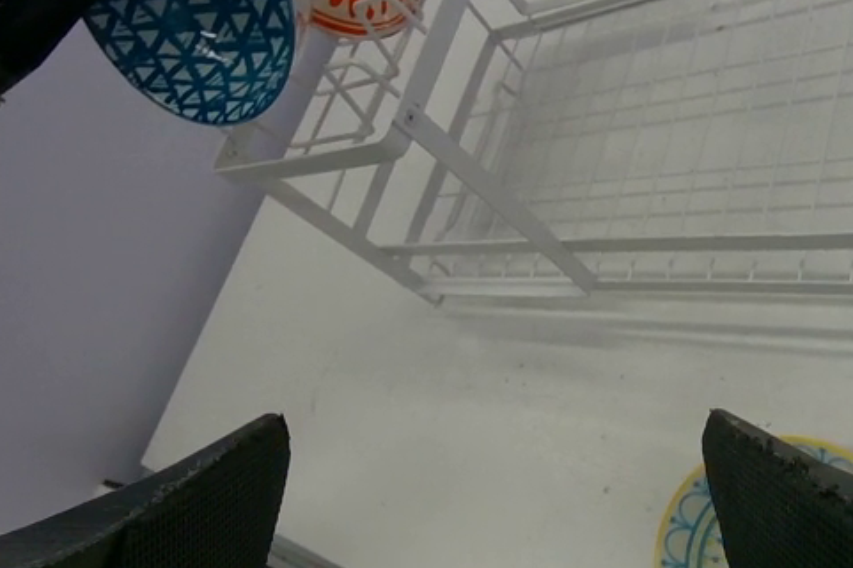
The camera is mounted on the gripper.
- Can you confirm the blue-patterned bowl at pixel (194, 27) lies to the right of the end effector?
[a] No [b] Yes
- a
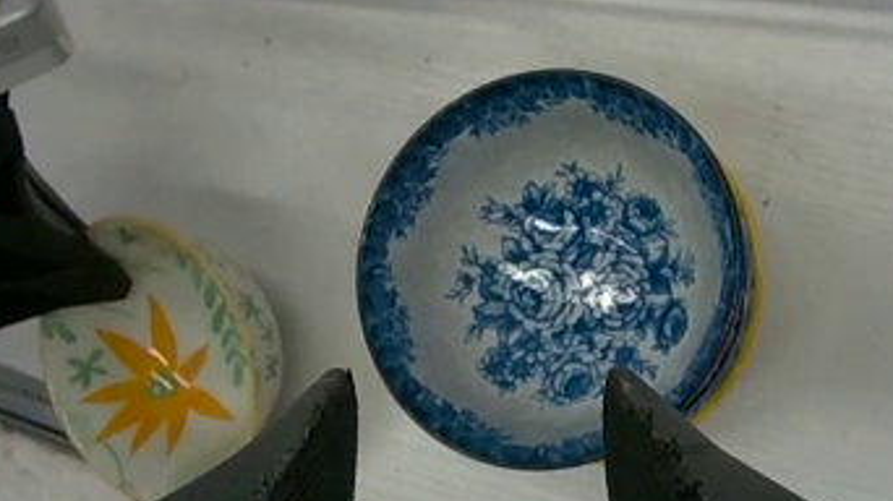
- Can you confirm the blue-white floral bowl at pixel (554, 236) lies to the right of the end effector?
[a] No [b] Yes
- b
